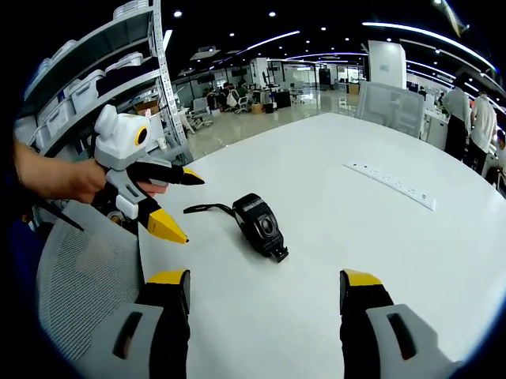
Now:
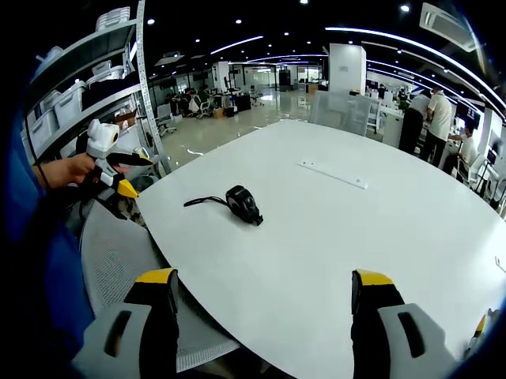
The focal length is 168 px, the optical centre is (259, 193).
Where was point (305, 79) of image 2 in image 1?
[345, 79]
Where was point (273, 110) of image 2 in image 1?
[313, 108]
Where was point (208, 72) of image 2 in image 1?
[247, 68]
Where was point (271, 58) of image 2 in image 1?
[310, 55]
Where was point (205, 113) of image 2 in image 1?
[243, 108]
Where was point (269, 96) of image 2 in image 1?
[309, 95]
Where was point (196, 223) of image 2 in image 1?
[191, 241]
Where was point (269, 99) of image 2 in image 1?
[309, 97]
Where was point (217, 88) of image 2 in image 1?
[255, 84]
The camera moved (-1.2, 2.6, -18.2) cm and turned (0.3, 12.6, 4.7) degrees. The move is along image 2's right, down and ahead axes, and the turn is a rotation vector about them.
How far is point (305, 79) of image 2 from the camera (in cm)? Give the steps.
Match in image 1: (345, 79)
Lens distortion: too large to triangulate
Depth ≈ 497.8 cm
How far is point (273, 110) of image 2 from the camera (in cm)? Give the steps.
Match in image 1: (313, 108)
Lens distortion: too large to triangulate
Depth ≈ 440.9 cm
